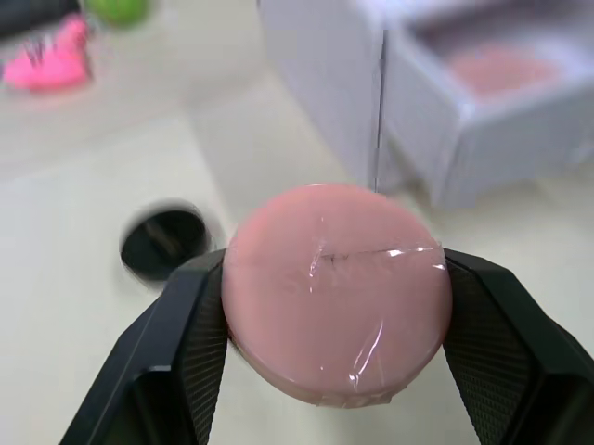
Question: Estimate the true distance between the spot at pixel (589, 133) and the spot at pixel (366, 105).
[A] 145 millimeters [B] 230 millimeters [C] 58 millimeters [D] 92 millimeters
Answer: D

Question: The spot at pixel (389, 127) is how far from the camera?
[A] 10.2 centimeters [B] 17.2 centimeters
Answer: B

